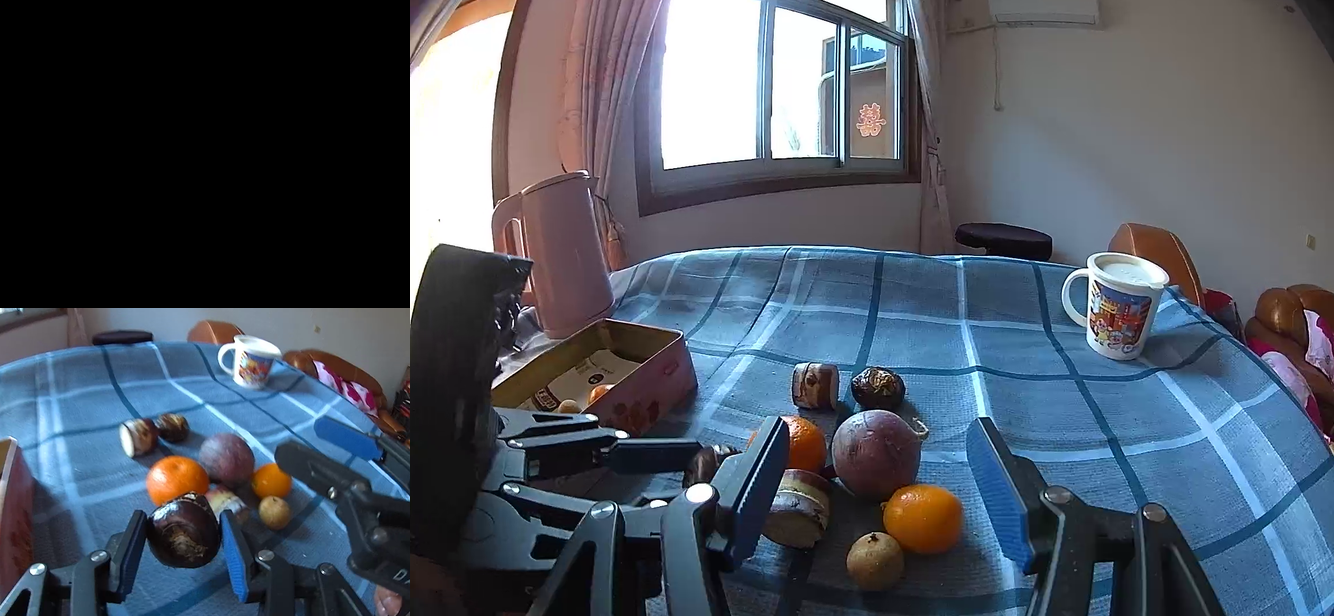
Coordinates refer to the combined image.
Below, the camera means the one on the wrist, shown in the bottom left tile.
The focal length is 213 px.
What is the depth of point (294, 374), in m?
0.420
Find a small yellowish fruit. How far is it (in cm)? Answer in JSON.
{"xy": [274, 511], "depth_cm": 15.5}
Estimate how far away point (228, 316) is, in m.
1.962
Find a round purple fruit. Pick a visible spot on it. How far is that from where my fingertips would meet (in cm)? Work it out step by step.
Where the fingertips would meet: pixel (182, 516), depth ~ 13.1 cm
Round purple fruit: pixel (227, 460), depth ~ 16.8 cm
Forward = object depth - fingertip depth = 16.8 - 13.1 = 3.7 cm
Right of the fingertips ~ 3.6 cm
Down from the fingertips ~ -3.5 cm
Distance = sqrt(forward**2 + right**2 + down**2) = sqrt(3.7**2 + 3.6**2 + (-3.5)**2) = 6.2 cm
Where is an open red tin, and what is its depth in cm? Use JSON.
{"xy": [14, 501], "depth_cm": 11.3}
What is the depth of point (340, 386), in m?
1.793
